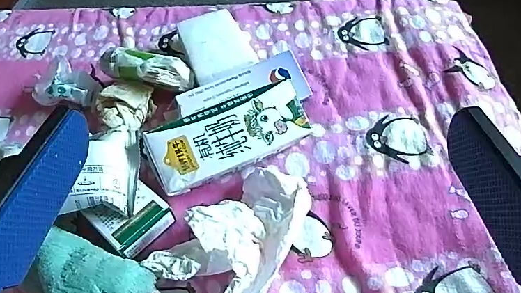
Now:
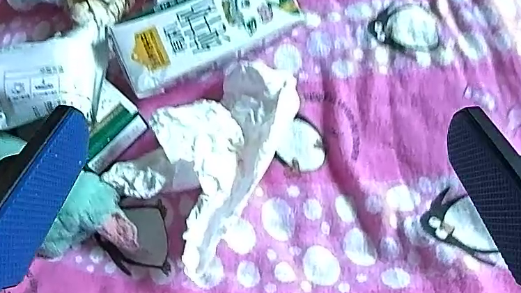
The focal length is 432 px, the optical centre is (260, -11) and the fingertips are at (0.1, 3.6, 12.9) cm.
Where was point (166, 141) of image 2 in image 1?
[202, 234]
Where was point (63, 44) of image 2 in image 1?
[98, 145]
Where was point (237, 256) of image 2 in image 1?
out of view
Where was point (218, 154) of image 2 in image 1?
[245, 245]
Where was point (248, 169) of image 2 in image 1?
[269, 257]
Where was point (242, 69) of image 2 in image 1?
[260, 173]
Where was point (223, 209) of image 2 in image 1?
[249, 289]
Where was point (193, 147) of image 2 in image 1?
[225, 239]
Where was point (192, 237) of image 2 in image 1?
out of view
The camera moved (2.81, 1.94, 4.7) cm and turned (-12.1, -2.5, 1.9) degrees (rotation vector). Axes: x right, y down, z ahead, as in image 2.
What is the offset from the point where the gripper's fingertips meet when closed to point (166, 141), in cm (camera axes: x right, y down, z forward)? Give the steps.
Same point in image 1: (202, 234)
Lens distortion: large, but it mostly cancels out here
With the camera's turn undone = (202, 234) rotated by (12.1, 2.5, -1.9) degrees = (231, 125)
Parallax in x = 231 - 166 = 65 px
Pixels from centre = 231 - 260 = -29 px
Depth = (focal length * move right - pixels from centre * move ahead) / parallax = (432 * 2.81 - (-29) * 4.7) / 65 = (1213.92 - (-136.3)) / 65 = 1350.22 / 65 = 20.8 cm
Right of the camera ≈ -4.8 cm
Down from the camera ≈ 7.8 cm
From the fingertips = (right, down, depth) - fingertips = (-4.8, 7.8, 20.8) - (0.1, 3.6, 12.9) = (-4.9, 4.2, 7.9) cm
Between the fingers? no
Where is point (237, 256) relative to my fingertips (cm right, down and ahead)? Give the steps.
Same point in image 1: out of view, so can't triangulate
Estimated depth ≈ 19.7 cm
Right of the camera ≈ -1.2 cm
Down from the camera ≈ 14.2 cm
From the fingertips = (right, down, depth) - fingertips = (-1.2, 14.2, 19.7) - (0.1, 3.6, 12.9) = (-1.3, 10.6, 6.8) cm
Between the fingers? no
